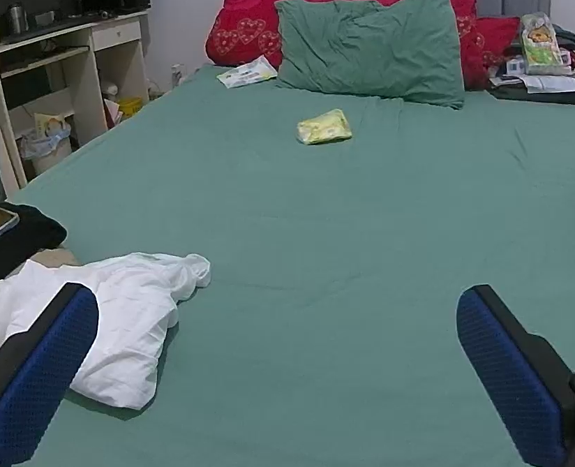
Estimate the camera's range to the surface at (136, 426).
=> Roughly 15.1 inches
Which is at less depth: the surface at (98, 27) or the surface at (470, 13)?
=> The surface at (470, 13)
Where along the depth axis is the surface at (295, 292), counting from the camera?
=> Roughly 21.5 inches
Check which of the surface at (527, 64) and the surface at (72, 444) is farther from the camera.
=> The surface at (527, 64)
the depth at the surface at (547, 298)?
=> Roughly 19.2 inches
need distance the surface at (547, 298) to the surface at (470, 13)
=> Roughly 42.8 inches
If you measured straight from the surface at (136, 426) to the surface at (72, 444) with a ruler, what would you get?
=> Roughly 2.8 inches
